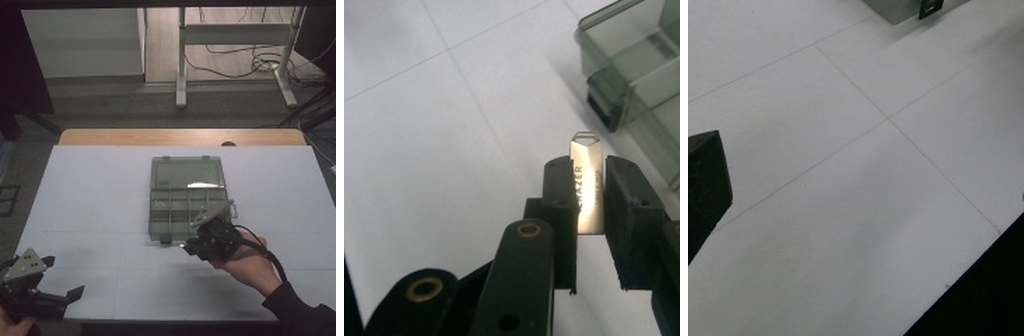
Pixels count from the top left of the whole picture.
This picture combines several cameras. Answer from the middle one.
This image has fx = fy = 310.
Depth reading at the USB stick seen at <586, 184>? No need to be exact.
10 centimeters
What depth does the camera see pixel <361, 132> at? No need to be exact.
22 centimeters
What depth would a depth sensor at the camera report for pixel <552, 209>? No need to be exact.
7 centimeters
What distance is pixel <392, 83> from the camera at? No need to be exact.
23 centimeters
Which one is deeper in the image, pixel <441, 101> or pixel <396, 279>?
pixel <441, 101>
